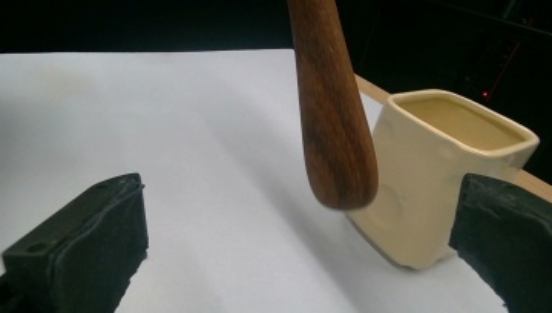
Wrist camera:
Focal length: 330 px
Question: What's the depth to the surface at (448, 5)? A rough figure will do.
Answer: Approximately 104 cm.

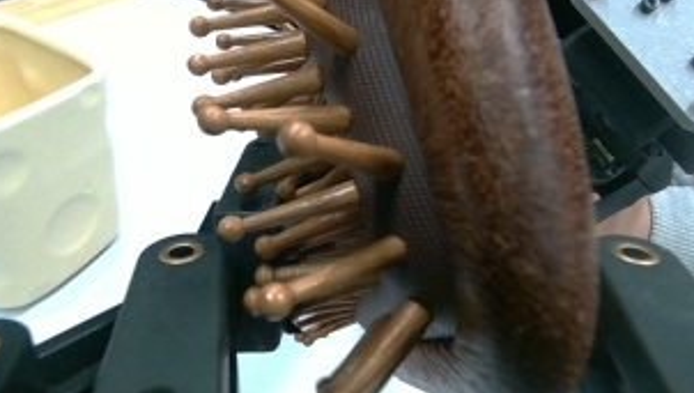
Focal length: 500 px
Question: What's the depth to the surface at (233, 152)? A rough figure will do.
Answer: Approximately 37 cm.

